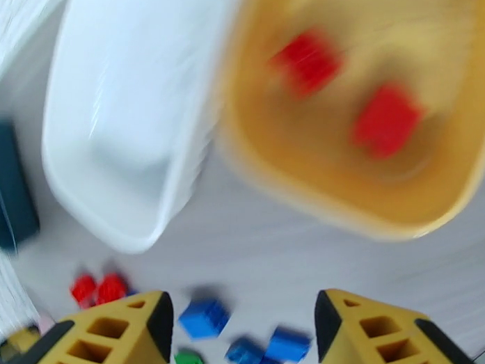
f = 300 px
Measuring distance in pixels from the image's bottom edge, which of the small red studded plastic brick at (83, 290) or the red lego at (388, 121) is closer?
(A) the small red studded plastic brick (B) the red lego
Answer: (A) the small red studded plastic brick
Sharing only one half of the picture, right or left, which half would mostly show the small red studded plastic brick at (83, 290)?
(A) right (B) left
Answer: (B) left
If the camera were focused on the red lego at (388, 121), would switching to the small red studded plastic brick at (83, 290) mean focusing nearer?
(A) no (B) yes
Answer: (A) no
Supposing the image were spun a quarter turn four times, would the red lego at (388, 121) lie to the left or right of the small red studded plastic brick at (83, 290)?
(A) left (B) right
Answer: (B) right
